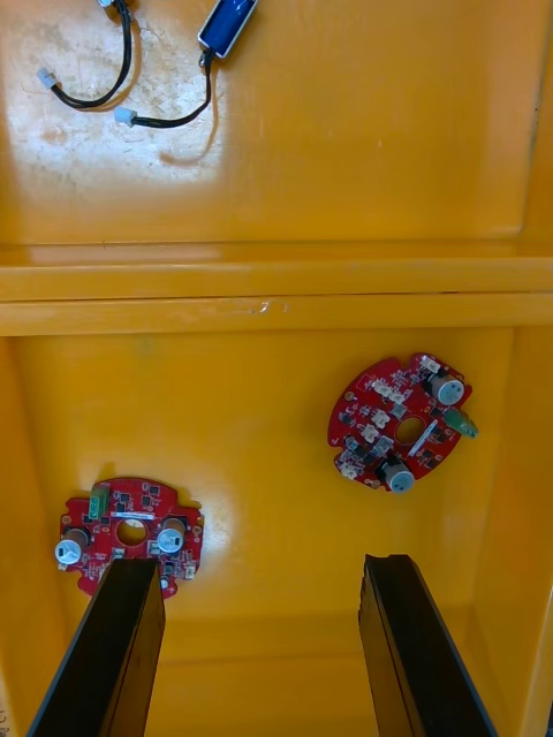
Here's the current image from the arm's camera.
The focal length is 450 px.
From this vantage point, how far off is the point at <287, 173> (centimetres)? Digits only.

24.2

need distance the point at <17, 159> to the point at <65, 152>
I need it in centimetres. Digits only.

2.5

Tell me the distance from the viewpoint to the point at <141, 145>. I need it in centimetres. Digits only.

23.5

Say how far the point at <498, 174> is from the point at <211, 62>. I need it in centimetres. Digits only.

16.3

